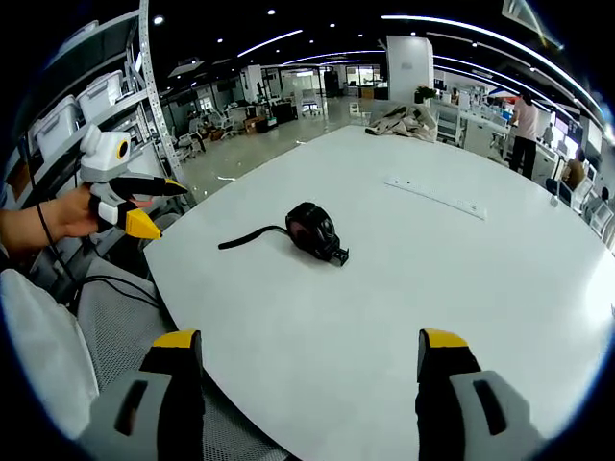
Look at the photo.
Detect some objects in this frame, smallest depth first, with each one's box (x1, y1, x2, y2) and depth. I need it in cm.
black tape measure: [218, 202, 349, 266], 31.1 cm
white ruler: [384, 177, 486, 221], 40.2 cm
beige cloth: [365, 105, 437, 142], 86.8 cm
potted plant: [414, 85, 436, 104], 258.1 cm
cardboard box: [244, 117, 265, 134], 406.2 cm
cardboard box: [360, 87, 374, 99], 465.5 cm

